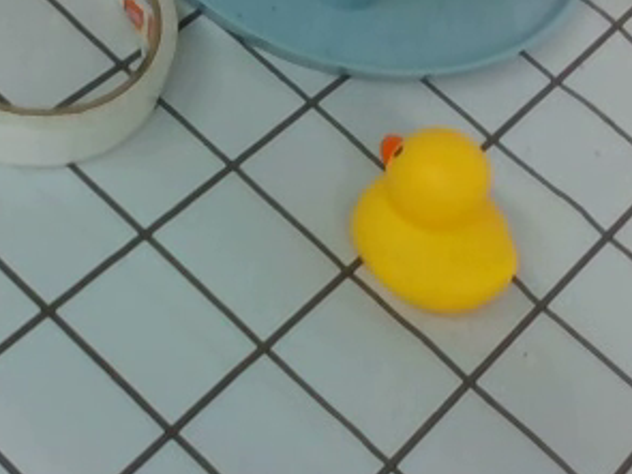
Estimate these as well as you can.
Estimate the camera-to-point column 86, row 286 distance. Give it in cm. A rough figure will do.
35 cm.

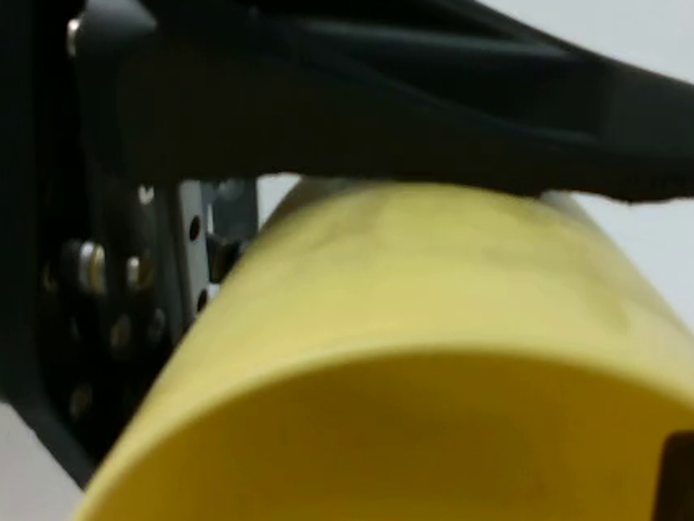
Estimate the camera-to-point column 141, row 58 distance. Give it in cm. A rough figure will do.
13 cm.

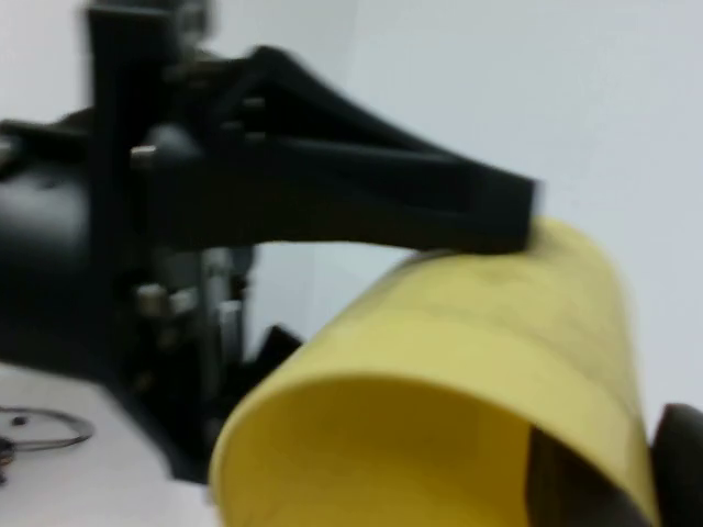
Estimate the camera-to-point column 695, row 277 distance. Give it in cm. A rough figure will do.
58 cm.

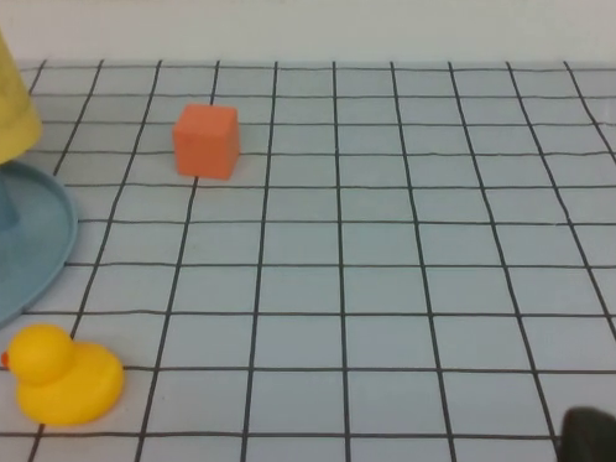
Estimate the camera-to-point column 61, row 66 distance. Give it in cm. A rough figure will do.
61 cm.

